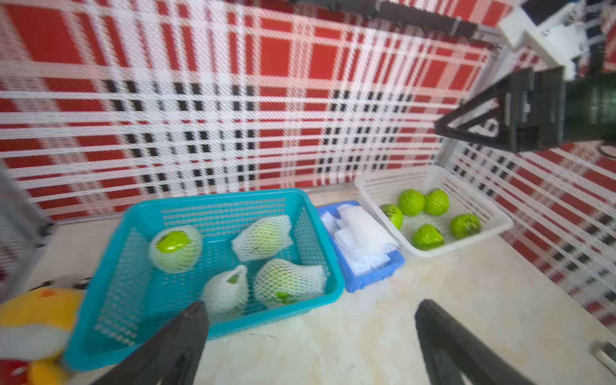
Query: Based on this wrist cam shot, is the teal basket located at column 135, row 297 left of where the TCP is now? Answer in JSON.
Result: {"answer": true}
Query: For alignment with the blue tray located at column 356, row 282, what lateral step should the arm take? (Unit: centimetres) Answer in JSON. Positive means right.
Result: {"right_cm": 8.7}
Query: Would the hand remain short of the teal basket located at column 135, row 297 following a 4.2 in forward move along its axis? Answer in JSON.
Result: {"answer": true}
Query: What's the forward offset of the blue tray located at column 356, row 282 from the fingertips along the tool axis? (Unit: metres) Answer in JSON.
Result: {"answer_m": 0.237}
